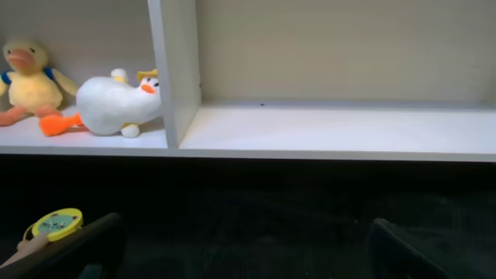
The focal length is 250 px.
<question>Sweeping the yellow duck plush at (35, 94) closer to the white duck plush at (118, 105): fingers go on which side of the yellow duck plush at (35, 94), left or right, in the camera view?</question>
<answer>left</answer>
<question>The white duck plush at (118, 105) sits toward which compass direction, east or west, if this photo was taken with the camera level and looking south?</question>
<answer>east</answer>
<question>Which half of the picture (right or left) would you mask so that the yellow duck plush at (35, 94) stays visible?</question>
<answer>right</answer>
